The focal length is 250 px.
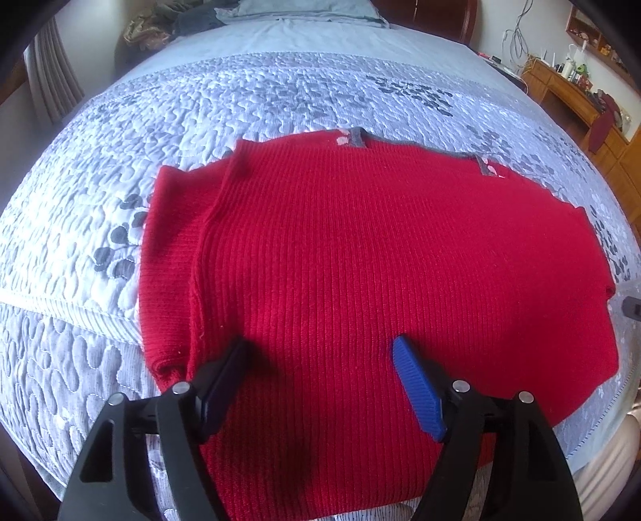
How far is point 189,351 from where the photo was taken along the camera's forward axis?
0.338ft

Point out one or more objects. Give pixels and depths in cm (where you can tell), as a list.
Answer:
- wooden dresser [577,95]
- pale blue quilted bedspread [280,92]: 29.0 cm
- red knitted garment [360,273]: 12.9 cm

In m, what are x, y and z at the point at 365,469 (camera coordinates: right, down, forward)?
(0.021, 0.089, 0.084)

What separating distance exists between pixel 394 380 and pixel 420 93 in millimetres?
479

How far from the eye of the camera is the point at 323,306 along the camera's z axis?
11.9 cm

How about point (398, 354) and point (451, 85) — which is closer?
point (398, 354)

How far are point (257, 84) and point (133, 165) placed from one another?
24.2 cm

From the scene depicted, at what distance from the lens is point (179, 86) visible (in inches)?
11.88

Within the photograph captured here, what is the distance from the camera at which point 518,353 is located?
0.370ft

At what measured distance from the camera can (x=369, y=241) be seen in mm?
140

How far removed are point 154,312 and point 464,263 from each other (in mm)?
186

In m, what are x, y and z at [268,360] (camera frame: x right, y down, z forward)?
(-0.024, 0.041, 0.107)

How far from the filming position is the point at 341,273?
0.419 feet

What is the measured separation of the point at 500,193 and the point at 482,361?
18.5 cm

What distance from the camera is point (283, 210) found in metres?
0.148

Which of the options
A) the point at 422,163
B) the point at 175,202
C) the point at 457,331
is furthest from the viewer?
the point at 422,163

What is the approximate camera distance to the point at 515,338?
115 millimetres

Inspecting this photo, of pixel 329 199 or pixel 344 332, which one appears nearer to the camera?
pixel 344 332
